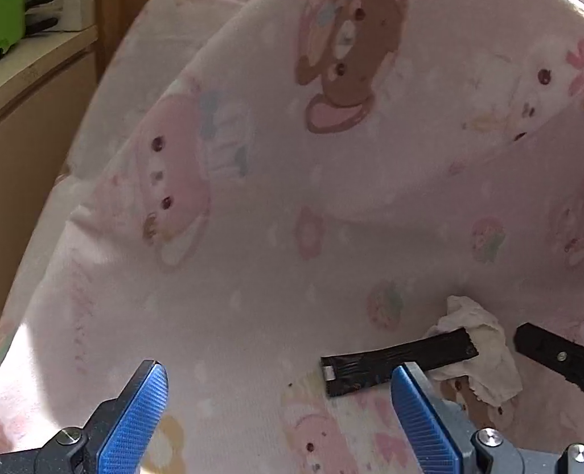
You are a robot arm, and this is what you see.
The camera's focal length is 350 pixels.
- distance camera to the pink cartoon-print bedsheet at 280,177: 174 millimeters
- the crumpled white tissue at 488,356 range from camera: 187 millimeters
- distance from camera to the spot at pixel 563,243: 179 millimeters
- camera-nearest of the spot at pixel 49,342 and the spot at pixel 235,409: the spot at pixel 49,342
- more remote of the spot at pixel 554,316 and the spot at pixel 147,293: the spot at pixel 554,316
- depth at the spot at pixel 106,246: 145 millimeters
